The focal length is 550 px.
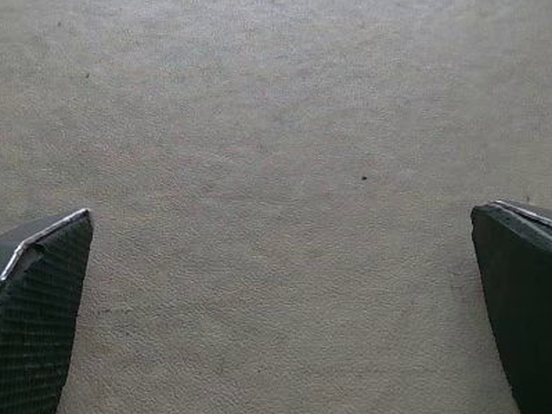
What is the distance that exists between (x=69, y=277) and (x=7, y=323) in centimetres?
1.6

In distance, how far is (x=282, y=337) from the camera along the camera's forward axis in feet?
0.316

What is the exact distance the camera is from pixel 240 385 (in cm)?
9.1

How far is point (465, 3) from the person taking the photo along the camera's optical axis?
0.515ft

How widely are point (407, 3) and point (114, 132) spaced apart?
9.1cm

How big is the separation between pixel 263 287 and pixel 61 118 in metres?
0.060

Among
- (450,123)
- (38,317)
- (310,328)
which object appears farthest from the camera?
(450,123)

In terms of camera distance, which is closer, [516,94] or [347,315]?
[347,315]

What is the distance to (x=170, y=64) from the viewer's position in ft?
0.430

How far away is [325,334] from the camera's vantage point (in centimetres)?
9.7

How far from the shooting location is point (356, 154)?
120 millimetres

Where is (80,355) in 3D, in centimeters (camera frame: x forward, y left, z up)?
(9.2, 3.3, -2.5)

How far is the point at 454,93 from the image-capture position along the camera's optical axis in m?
0.134

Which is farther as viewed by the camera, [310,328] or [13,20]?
[13,20]

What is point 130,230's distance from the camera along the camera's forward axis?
4.15 inches

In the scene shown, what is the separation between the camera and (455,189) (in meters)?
0.117

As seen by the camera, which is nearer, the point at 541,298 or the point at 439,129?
the point at 541,298

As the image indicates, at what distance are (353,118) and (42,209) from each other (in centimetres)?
7.0

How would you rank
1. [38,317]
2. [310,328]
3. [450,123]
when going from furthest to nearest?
[450,123]
[310,328]
[38,317]

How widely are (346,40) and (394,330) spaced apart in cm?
7.8

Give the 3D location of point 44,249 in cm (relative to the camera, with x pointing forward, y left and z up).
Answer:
(7.7, 3.3, -0.6)

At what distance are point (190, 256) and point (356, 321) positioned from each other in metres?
0.032

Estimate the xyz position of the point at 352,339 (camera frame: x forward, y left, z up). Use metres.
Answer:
(0.097, -0.013, -0.023)
